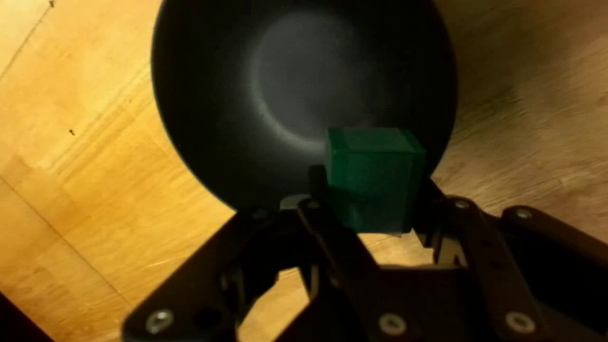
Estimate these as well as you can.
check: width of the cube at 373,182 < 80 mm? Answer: yep
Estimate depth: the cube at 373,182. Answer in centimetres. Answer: 13.8 cm
